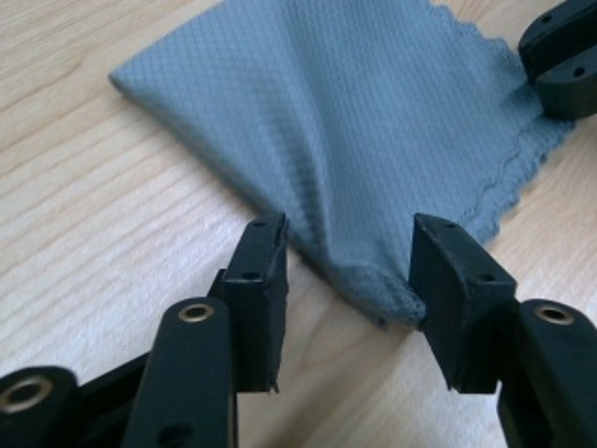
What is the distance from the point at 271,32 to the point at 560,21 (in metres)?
0.095

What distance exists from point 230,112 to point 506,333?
94 mm

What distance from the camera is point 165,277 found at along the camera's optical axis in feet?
0.368

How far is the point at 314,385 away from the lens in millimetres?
101

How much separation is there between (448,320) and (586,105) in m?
0.103

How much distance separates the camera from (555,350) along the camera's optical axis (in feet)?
0.185

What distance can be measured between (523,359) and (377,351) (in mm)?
47

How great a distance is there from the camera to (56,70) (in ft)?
0.472

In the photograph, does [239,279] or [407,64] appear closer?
[239,279]

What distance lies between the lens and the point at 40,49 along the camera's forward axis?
0.485 ft

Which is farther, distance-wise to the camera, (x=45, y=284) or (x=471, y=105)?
(x=471, y=105)

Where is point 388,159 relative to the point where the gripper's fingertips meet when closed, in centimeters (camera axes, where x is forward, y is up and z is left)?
(0.0, 2.6, -1.3)

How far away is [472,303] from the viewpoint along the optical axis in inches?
2.68

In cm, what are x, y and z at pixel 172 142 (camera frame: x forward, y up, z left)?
(13.2, 2.6, 4.1)

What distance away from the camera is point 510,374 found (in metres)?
0.068

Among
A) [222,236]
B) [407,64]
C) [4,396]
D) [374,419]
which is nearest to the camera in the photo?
[4,396]

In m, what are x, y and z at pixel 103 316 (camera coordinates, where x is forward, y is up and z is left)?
(0.107, -0.024, 0.051)

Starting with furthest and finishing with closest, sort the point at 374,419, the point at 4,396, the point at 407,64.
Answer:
the point at 407,64, the point at 374,419, the point at 4,396

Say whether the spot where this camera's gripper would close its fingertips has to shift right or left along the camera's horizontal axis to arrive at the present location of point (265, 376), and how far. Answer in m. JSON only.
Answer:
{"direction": "left", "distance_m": 0.019}

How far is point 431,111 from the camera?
12.7cm

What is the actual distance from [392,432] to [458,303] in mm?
45

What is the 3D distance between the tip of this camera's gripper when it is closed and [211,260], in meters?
0.037

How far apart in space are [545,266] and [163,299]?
111mm

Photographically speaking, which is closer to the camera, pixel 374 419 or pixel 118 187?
pixel 374 419

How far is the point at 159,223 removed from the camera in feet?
0.392

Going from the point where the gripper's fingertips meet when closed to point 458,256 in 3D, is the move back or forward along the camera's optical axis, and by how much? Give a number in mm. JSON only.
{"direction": "back", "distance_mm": 38}

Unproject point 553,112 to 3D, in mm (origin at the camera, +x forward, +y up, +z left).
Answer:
(138, 39, -89)
